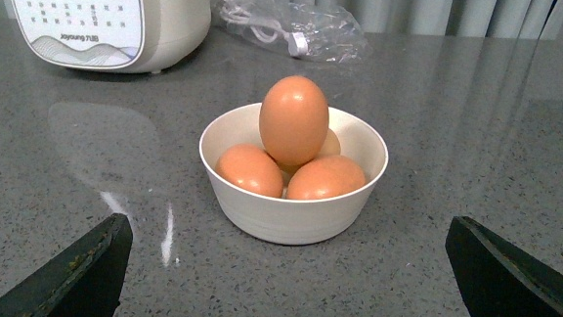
Is the breadth of the egg seen at (294, 119) smaller than 1 inch? Answer: no
the depth at the white bowl seen at (294, 216)? Tell me briefly. Answer: Roughly 8 inches.
